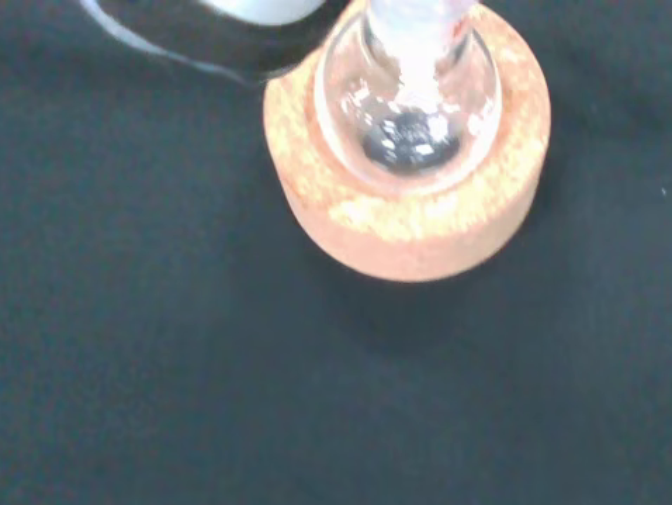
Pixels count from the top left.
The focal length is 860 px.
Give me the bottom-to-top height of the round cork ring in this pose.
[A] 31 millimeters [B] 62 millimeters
[A] 31 millimeters
